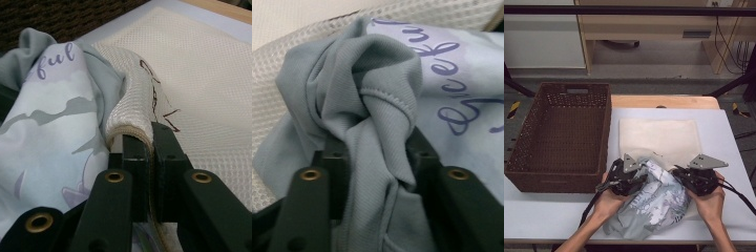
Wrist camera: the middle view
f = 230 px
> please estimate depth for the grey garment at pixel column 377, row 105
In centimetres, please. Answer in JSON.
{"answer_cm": 8.5}
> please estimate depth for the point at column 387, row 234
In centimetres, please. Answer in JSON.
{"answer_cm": 7.4}
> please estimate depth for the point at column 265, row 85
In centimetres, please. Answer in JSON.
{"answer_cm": 14.4}
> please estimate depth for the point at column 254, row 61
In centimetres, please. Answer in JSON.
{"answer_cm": 14.3}
